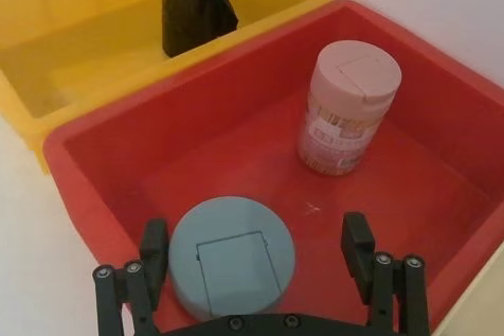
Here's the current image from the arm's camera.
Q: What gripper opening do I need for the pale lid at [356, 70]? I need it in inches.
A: 1.8
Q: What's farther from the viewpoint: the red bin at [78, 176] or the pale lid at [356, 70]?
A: pale lid
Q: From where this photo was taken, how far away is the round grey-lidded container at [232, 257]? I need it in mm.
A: 159
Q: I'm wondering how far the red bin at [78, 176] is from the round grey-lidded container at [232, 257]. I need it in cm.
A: 8.4
